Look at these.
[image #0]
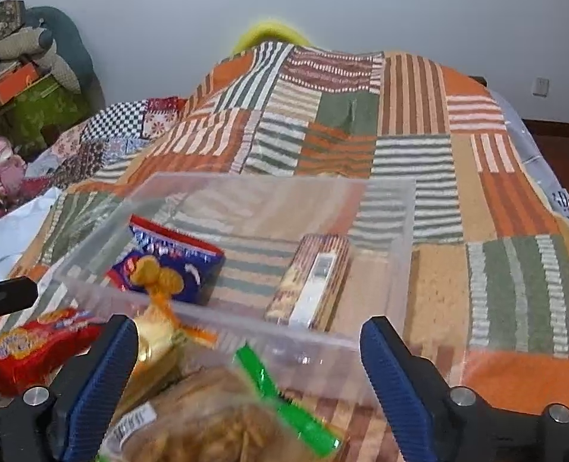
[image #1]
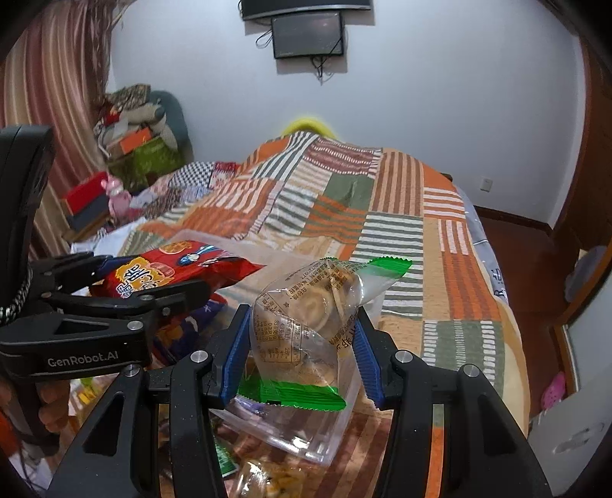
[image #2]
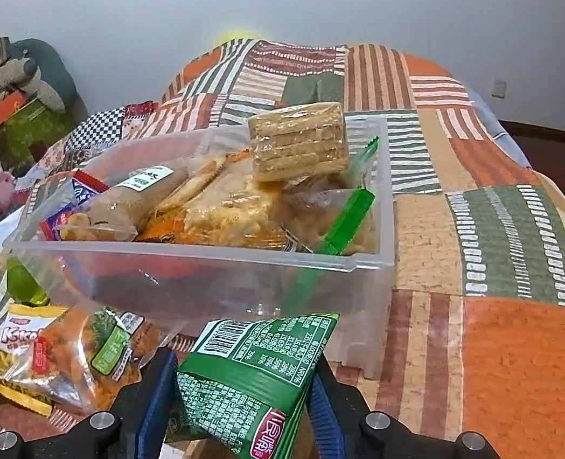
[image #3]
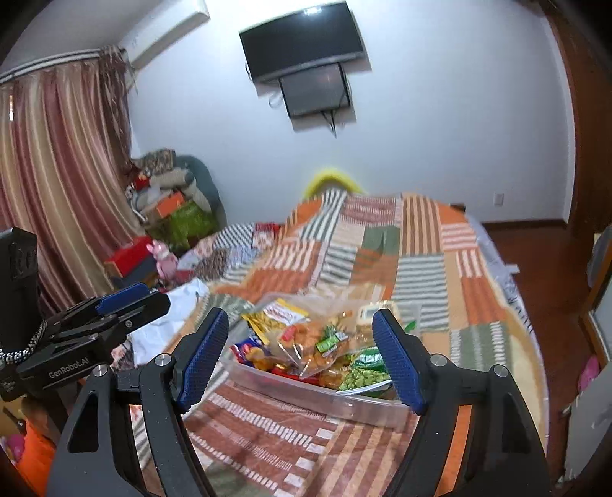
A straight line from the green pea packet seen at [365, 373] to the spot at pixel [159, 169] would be 202.6 centimetres long.
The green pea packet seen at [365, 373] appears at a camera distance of 20.1 centimetres.
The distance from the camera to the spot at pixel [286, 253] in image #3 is 66.5 centimetres.
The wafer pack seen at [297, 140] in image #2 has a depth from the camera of 17.3 centimetres.
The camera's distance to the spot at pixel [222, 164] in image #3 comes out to 165.7 centimetres.
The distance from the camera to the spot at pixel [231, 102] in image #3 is 137.6 centimetres.
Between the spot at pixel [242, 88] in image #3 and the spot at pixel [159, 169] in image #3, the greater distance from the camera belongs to the spot at pixel [159, 169] in image #3.
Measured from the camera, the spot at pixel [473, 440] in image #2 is 6.0 centimetres away.
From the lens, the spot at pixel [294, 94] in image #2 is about 55.2 centimetres away.
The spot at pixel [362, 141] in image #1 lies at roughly 130.1 centimetres from the camera.
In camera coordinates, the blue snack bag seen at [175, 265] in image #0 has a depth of 27.6 centimetres.
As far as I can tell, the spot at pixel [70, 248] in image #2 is 15.7 centimetres from the camera.
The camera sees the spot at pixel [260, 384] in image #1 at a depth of 9.7 centimetres.
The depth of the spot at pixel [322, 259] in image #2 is 12.0 centimetres.
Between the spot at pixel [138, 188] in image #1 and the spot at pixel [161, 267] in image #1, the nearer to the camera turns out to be the spot at pixel [161, 267] in image #1.
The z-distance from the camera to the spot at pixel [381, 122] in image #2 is 22.4 centimetres.
